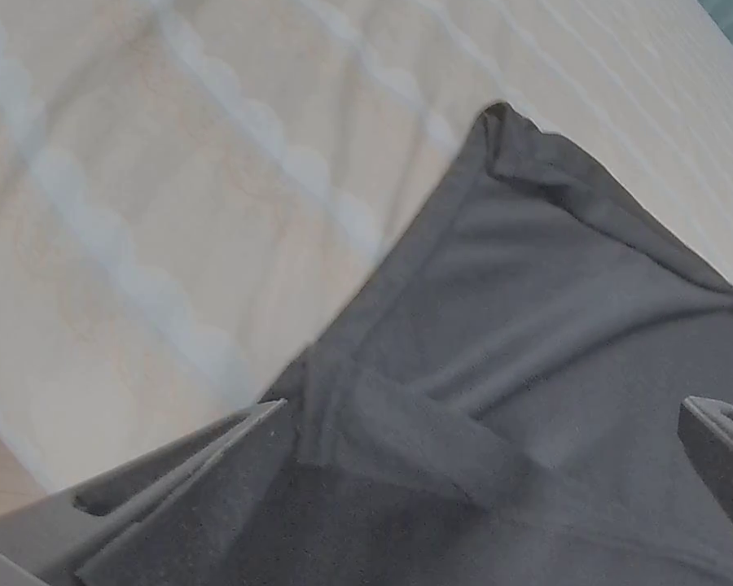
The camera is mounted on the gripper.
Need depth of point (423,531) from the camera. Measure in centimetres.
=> It's roughly 14.9 cm from the lens.
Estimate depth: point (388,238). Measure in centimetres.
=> 18.0 cm or so.
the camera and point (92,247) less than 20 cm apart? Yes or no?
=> yes
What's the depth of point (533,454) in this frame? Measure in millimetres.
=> It's 173 mm away.
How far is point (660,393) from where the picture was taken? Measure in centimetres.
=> About 21.1 cm.
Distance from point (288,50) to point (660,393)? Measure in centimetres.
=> They're about 27.7 cm apart.
